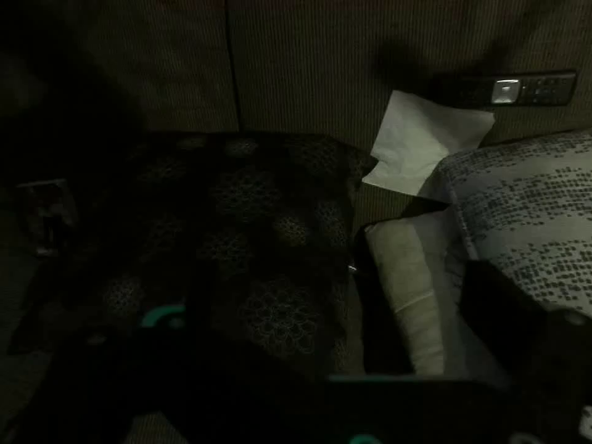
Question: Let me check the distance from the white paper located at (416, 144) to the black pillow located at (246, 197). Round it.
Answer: About 0.31m.

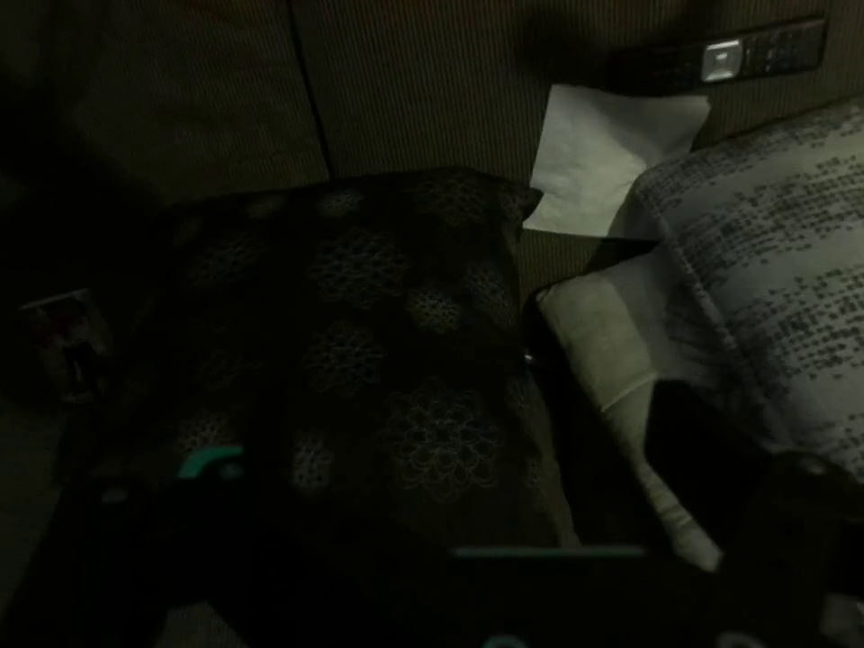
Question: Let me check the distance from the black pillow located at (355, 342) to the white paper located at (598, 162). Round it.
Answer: About 0.36m.

